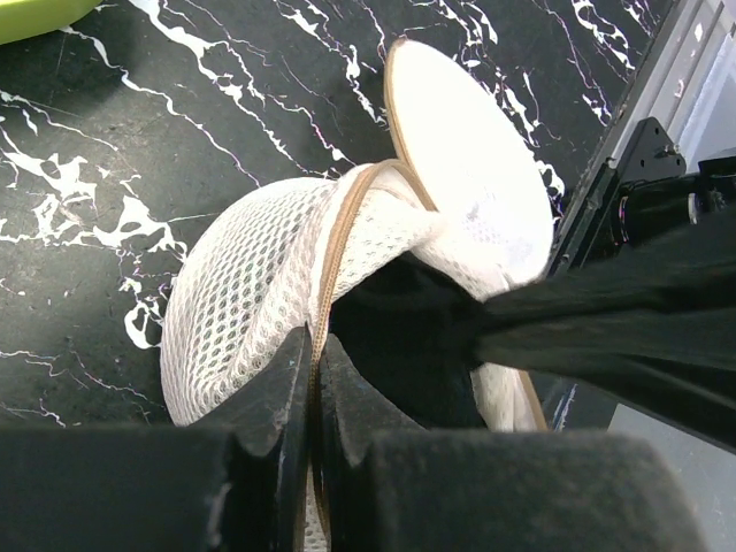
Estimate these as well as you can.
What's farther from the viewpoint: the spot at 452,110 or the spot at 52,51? the spot at 452,110
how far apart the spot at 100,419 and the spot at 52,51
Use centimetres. about 17 cm
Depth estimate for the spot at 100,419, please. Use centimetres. about 22 cm
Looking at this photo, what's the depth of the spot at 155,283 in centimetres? about 24 cm
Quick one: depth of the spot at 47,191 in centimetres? about 21 cm
